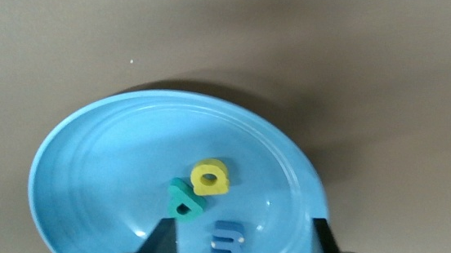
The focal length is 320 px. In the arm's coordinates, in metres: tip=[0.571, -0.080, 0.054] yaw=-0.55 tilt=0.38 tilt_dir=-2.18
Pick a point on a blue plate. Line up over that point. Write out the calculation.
Blue plate: pixel (91, 158)
Where the gripper would land: (250, 165)
Error right in the picture ≈ -0.107 m
Error up in the picture ≈ 0.008 m
Picture right, in the arm's axes = (cos(yaw), sin(yaw)) = (cos(-0.55), sin(-0.55)) = (0.853, -0.523)
Picture up, in the arm's axes = (-sin(yaw), cos(yaw)) = (0.523, 0.853)
Move = error right × picture right + error up × picture up = -0.107 × (0.853, -0.523) + 0.008 × (0.523, 0.853) = (-0.087, 0.063) m
New position = tip + move = (0.571, -0.080) + (-0.087, 0.063) = (0.484, -0.017) m
Length of the move = √((-0.087)² + 0.063²) = 0.107 m
Lined up before the move (within 0.02 m)? 0.107 ≥ 0.02, so no
